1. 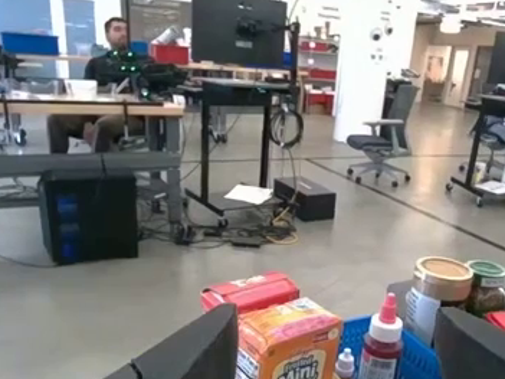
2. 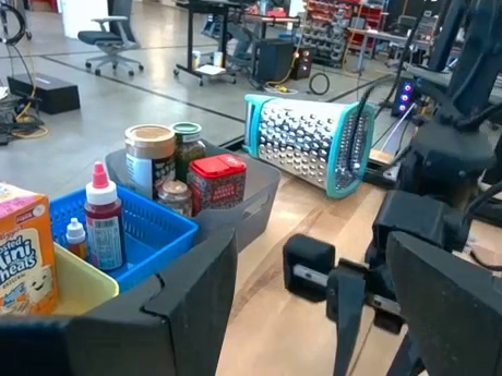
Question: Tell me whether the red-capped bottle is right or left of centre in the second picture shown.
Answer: left

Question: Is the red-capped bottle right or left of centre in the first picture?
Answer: right

